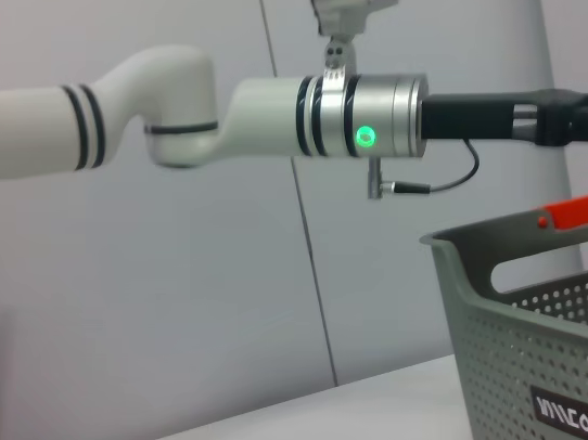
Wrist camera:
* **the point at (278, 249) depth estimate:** 82.3 centimeters
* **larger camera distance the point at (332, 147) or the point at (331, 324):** the point at (331, 324)
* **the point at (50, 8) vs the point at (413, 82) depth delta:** 23.9 centimeters
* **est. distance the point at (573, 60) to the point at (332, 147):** 42.8 centimeters
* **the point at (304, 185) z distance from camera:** 82.6 centimeters
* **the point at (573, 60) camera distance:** 80.2 centimeters
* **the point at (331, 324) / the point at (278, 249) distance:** 12.0 centimeters
